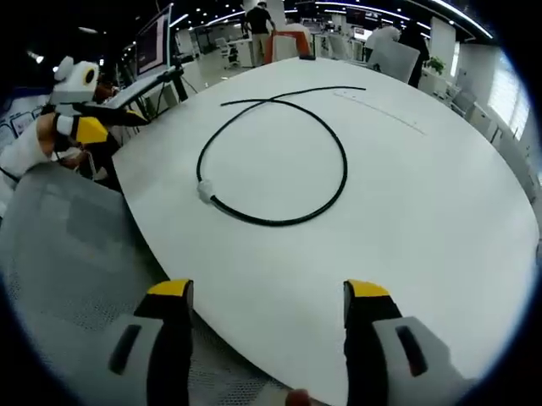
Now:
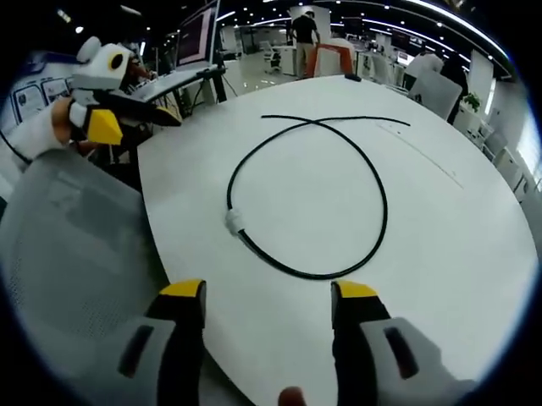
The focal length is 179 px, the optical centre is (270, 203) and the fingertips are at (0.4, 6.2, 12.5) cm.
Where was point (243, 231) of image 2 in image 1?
[214, 197]
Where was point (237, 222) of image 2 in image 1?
[208, 190]
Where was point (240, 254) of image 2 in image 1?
[214, 217]
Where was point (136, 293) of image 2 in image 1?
[135, 286]
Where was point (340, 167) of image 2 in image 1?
[298, 133]
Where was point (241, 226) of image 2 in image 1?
[212, 192]
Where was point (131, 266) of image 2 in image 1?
[127, 264]
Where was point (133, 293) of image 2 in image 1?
[131, 287]
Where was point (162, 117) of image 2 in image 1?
[132, 120]
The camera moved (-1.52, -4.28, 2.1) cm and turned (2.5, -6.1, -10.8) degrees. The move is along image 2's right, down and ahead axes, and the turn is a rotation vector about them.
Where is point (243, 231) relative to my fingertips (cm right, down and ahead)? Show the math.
In image 1: (214, 197)
Lens distortion: small
Without the rotation = (214, 197) rotated by (-2.5, 6.1, 10.8) degrees = (236, 196)
Parallax in y = 196 - 231 = -35 px
Pixels from centre = 196 - 203 = -7 px
Depth = (focal length * move down - pixels from centre * move ahead) / parallax = (179 * (-4.28) - (-7) * 2.1) / (-35) = (-766.12 - (-14.7)) / (-35) = -751.42 / (-35) = 21.5 cm
Right of the camera = (x - centre x) * depth / focal length = (243 - 270) * 21.5 / 179 = -3.2 cm
Down from the camera = (y - centre y) * depth / focal length = (231 - 203) * 21.5 / 179 = 3.4 cm
From the fingertips = (right, down, depth) - fingertips = (-3.2, 3.4, 21.5) - (0.4, 6.2, 12.5) = (-3.6, -2.8, 9.0) cm
Is that point where the fingertips would close? no
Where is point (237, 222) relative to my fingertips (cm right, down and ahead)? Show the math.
In image 1: (208, 190)
Lens distortion: small
Without the rotation = (208, 190) rotated by (-2.5, 6.1, 10.8) degrees = (231, 189)
Parallax in y = 189 - 222 = -33 px
Pixels from centre = 189 - 203 = -14 px
Depth = (focal length * move down - pixels from centre * move ahead) / parallax = (179 * (-4.28) - (-14) * 2.1) / (-33) = (-766.12 - (-29.4)) / (-33) = -736.72 / (-33) = 22.3 cm
Right of the camera = (x - centre x) * depth / focal length = (237 - 270) * 22.3 / 179 = -4.1 cm
Down from the camera = (y - centre y) * depth / focal length = (222 - 203) * 22.3 / 179 = 2.4 cm
From the fingertips = (right, down, depth) - fingertips = (-4.1, 2.4, 22.3) - (0.4, 6.2, 12.5) = (-4.5, -3.8, 9.8) cm
Is that point where the fingertips would close? no
